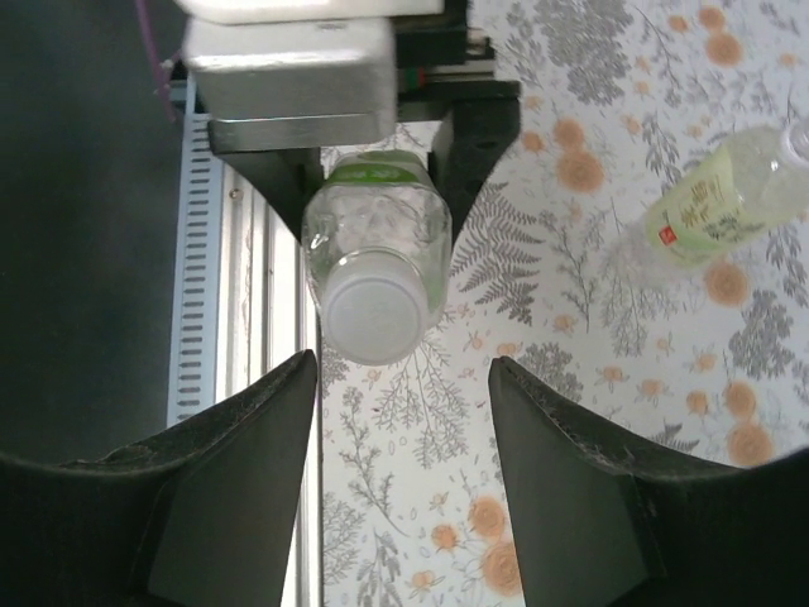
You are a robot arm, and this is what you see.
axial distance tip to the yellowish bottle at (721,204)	16.6 centimeters
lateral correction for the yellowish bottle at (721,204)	Right
